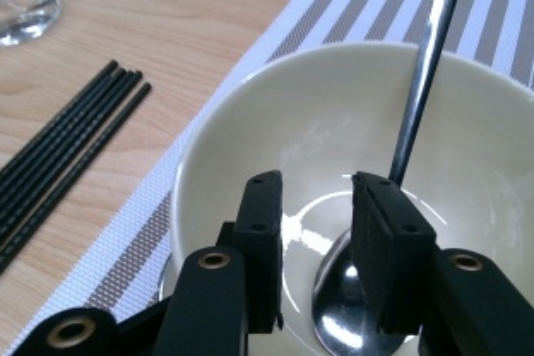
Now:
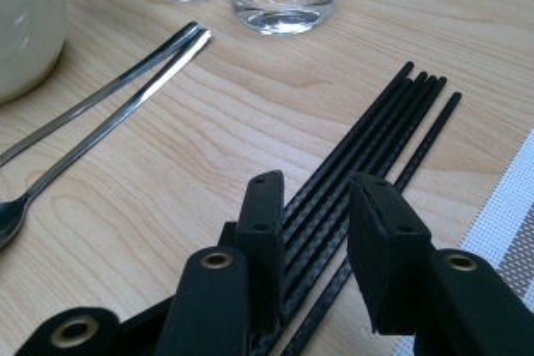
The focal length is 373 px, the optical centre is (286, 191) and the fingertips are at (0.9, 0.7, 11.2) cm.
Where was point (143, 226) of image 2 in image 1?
out of view
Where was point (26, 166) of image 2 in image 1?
out of view
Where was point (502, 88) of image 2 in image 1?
[190, 74]
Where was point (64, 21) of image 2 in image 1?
out of view
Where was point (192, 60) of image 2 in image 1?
out of view
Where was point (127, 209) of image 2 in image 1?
out of view
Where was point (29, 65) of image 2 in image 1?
out of view
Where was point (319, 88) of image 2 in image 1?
[30, 92]
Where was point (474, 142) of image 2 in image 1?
[155, 123]
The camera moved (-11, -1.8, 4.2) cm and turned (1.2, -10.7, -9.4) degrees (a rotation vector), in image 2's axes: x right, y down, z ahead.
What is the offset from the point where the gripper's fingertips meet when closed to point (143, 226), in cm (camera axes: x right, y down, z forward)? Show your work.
Match in image 1: out of view, so can't triangulate
Depth ~ 15.3 cm
Right of the camera = (x - centre x) * depth / focal length = (143 - 286) * 15.3 / 373 = -5.9 cm
Down from the camera = (y - centre y) * depth / focal length = (226 - 191) * 15.3 / 373 = 1.4 cm
From the fingertips = (right, down, depth) - fingertips = (-5.9, 1.4, 15.3) - (0.9, 0.7, 11.2) = (-6.8, 0.7, 4.1) cm
Between the fingers? no
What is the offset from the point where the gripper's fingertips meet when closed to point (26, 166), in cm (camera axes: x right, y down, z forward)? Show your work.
Match in image 1: out of view, so can't triangulate
Depth ~ 17.4 cm
Right of the camera ~ -12.3 cm
Down from the camera ~ -1.2 cm
From the fingertips = (right, down, depth) - fingertips = (-12.3, -1.2, 17.4) - (0.9, 0.7, 11.2) = (-13.2, -1.9, 6.2) cm
Between the fingers? no
